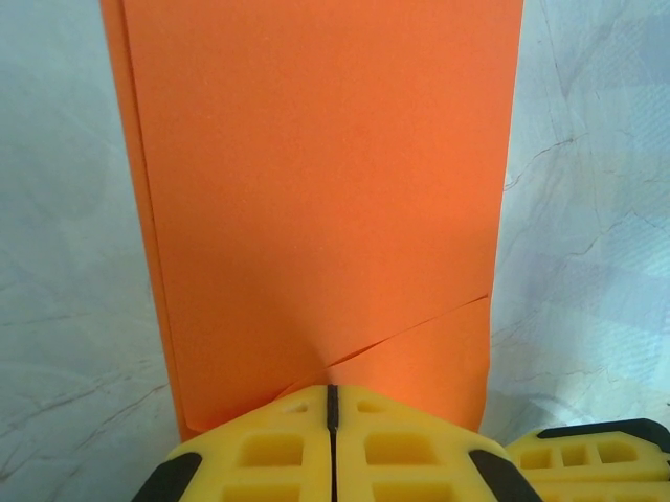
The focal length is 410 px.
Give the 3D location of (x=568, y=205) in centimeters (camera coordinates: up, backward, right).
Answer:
(1.8, -15.3, 9.0)

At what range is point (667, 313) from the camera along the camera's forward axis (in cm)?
28.3

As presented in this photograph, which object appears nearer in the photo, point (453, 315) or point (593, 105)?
point (453, 315)

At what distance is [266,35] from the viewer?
69 mm

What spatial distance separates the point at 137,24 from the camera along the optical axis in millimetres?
57

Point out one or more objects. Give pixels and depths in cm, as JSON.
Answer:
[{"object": "paper", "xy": [314, 178], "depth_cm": 8.1}]

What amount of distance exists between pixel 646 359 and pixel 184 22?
0.33m

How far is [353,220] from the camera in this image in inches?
3.49

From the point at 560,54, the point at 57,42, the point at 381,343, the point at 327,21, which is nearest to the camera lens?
the point at 57,42

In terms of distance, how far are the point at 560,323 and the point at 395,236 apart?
0.11 m

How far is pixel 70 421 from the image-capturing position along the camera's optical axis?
0.06 m

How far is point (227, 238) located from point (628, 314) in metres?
0.24

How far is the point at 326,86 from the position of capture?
7.8 centimetres

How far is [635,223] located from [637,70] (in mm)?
76

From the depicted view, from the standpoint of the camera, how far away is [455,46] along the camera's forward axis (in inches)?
3.85

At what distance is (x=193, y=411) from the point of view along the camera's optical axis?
0.07 meters

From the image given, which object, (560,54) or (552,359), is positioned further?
(552,359)

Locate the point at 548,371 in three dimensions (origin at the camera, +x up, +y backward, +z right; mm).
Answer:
(-50, -172, 92)
